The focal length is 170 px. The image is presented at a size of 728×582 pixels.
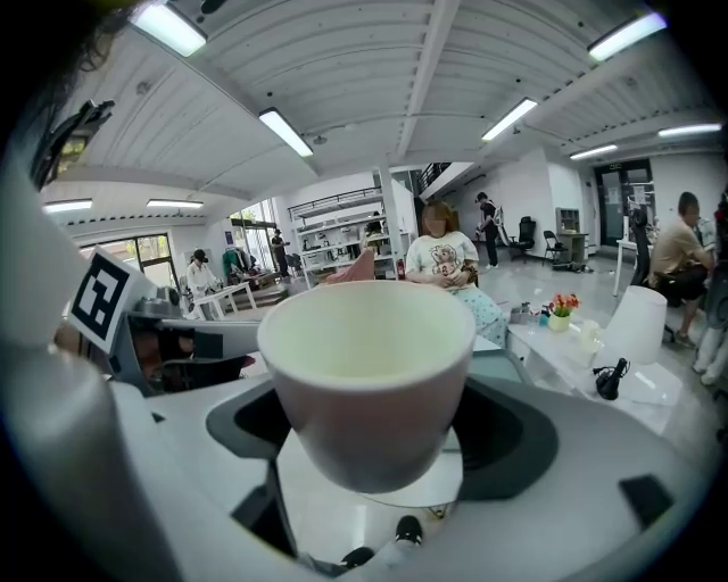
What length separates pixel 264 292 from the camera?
4081 mm

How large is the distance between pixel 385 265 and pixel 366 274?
60.56 inches

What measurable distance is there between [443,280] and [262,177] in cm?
409.6

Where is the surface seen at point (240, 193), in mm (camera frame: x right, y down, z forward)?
(-3024, -2274, 3200)

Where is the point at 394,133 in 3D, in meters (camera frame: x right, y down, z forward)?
(0.456, -2.797, 2.431)

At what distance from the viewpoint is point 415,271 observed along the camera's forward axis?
1.233 metres

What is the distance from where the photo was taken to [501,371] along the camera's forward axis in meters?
0.304

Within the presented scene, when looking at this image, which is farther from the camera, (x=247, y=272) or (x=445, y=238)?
(x=247, y=272)

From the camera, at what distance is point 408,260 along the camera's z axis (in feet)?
4.152

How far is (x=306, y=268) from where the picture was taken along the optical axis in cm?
340.4

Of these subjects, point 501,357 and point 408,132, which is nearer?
point 501,357

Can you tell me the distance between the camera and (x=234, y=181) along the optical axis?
267.0cm

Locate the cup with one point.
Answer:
[366, 375]

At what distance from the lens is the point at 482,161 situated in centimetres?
317.2

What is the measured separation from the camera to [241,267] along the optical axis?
4729mm

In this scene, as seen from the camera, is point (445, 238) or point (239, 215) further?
point (239, 215)

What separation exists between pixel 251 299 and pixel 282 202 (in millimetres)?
4538

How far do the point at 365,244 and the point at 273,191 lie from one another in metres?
2.670
